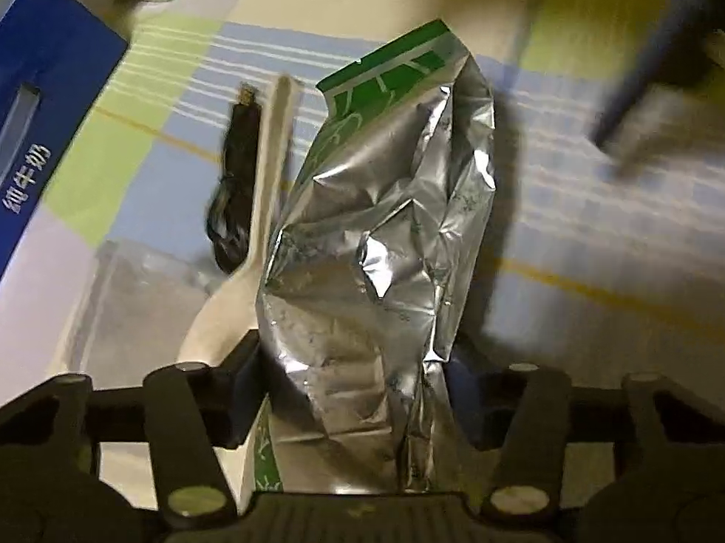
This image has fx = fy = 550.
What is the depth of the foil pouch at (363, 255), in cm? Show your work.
True span ~ 5.2 cm
Opposite edges: (270, 249), (474, 263)
Apparent span = sqrt((474 - 270)**2 + (263 - 249)**2) = 204 px
Distance = focal length * true span / apparent span = 550 * 5.2 / 204 = 14.0 cm
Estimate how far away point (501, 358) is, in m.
0.159
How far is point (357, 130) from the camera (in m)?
0.152
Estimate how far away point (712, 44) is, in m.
0.082
